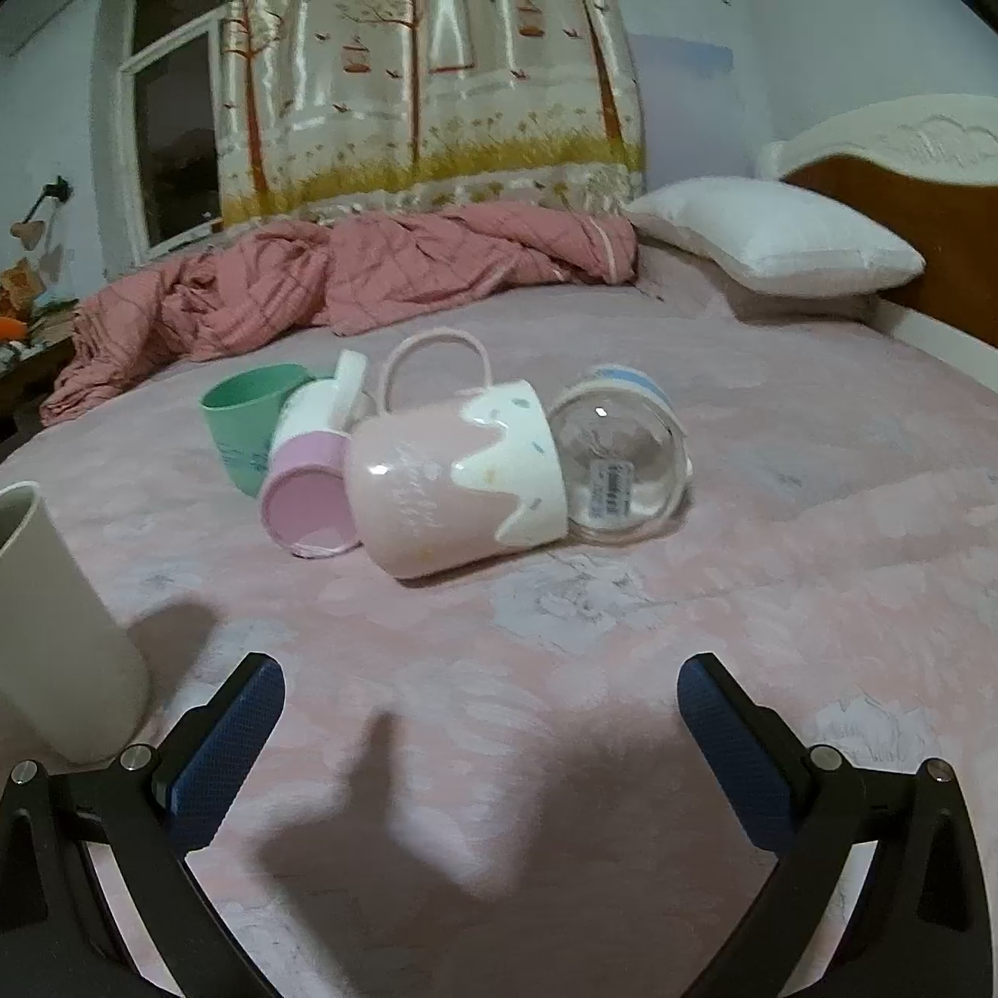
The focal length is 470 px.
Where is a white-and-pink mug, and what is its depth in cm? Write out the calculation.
Pixel: (451, 483)
Endpoints: (345, 474), (547, 422)
Size in the image = √((547 - 345)² + (474 - 422)²) = 209 px
Real size ≈ 9.2 cm
Distance from the camera = focal length · real size / size in the image = 470 · 9.2 / 209 = 20.7 cm
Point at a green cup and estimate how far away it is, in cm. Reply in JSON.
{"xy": [242, 407], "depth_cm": 29.8}
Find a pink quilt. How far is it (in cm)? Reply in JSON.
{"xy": [369, 272], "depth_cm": 92.6}
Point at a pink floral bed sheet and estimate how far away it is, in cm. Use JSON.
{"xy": [480, 798], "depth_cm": 12.6}
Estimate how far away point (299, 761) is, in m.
0.141
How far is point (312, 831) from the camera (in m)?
0.117
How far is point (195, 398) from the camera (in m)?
0.644
